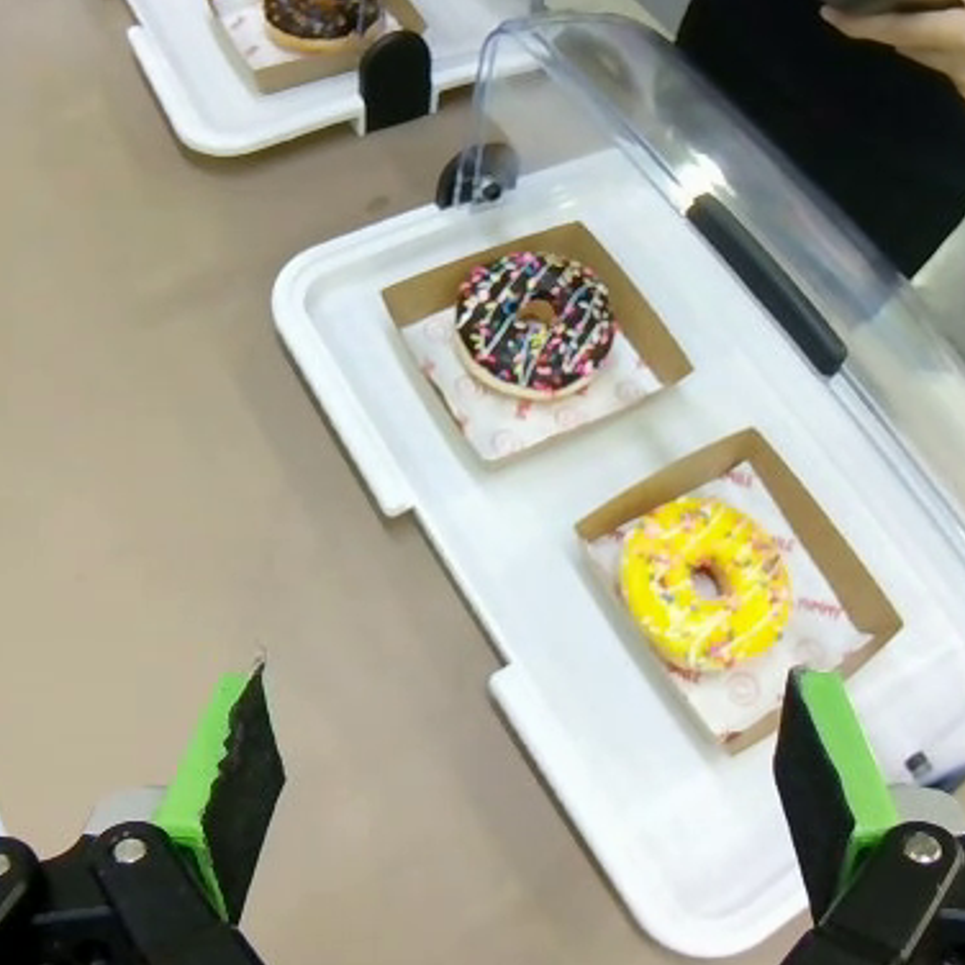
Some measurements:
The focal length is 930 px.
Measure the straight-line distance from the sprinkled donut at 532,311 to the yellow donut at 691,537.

160mm

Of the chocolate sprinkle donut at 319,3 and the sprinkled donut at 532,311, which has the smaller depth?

the sprinkled donut

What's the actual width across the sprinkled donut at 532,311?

90mm

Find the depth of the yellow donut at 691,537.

467mm

